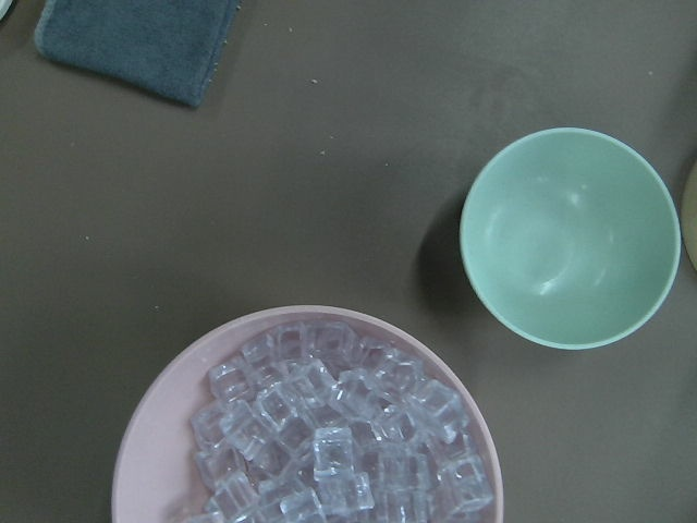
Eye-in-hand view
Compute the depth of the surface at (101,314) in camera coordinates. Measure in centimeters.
35.7 centimeters.

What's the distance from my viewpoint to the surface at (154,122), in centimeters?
36.3 centimeters.

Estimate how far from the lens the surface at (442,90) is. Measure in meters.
0.368 meters.

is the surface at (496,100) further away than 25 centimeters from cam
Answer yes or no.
Yes.

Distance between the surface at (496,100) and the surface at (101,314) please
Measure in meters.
0.323 meters.

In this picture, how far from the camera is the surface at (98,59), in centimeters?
35.4 centimeters.

